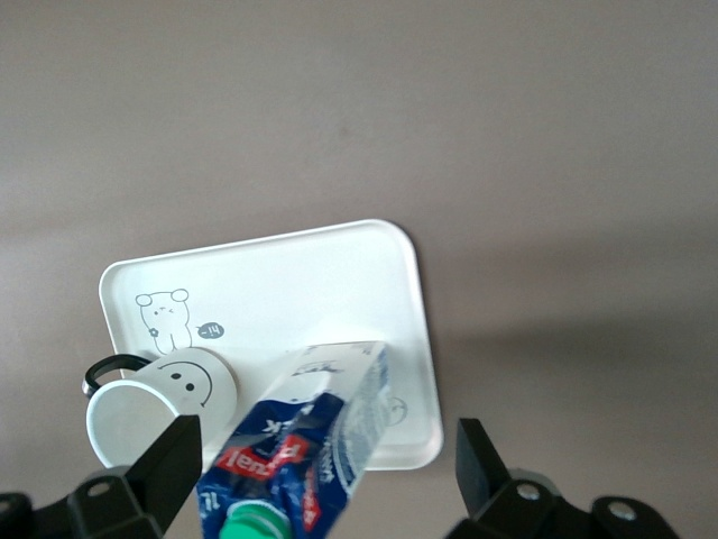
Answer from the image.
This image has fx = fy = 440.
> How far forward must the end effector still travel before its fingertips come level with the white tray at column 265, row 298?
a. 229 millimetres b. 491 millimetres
a.
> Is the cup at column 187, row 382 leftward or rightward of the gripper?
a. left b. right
a.
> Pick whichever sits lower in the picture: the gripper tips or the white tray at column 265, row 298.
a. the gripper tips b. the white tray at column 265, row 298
a.
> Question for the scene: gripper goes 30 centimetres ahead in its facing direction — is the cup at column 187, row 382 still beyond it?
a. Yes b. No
b.
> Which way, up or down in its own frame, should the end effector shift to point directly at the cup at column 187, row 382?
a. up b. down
b.
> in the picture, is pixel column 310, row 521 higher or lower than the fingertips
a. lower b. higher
a.
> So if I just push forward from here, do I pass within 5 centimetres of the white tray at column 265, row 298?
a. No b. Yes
a.
